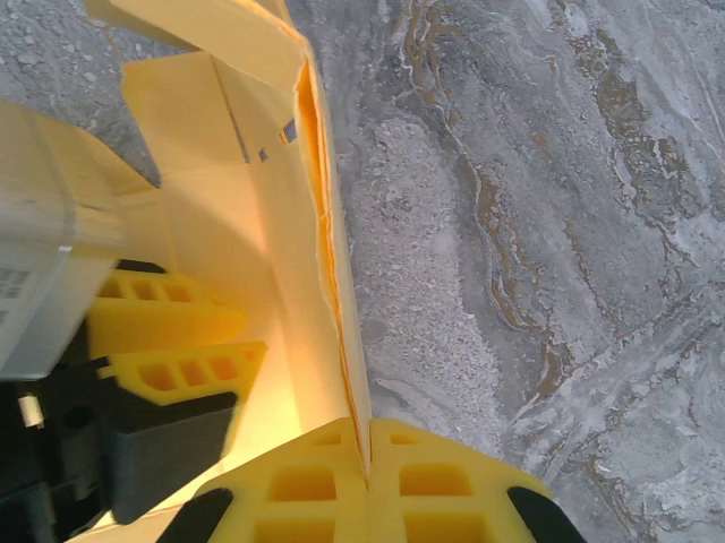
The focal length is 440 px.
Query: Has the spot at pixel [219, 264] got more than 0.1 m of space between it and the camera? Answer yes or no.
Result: yes
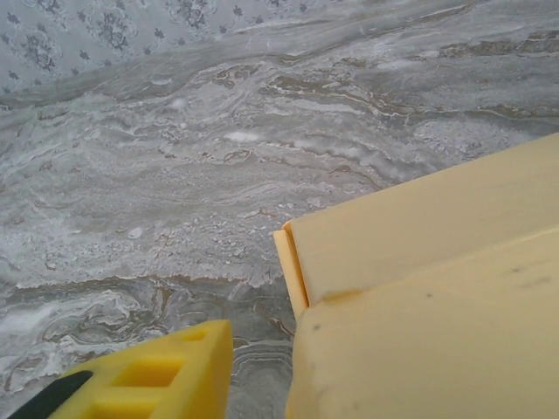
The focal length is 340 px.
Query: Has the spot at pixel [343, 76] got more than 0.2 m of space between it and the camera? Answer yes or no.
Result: yes
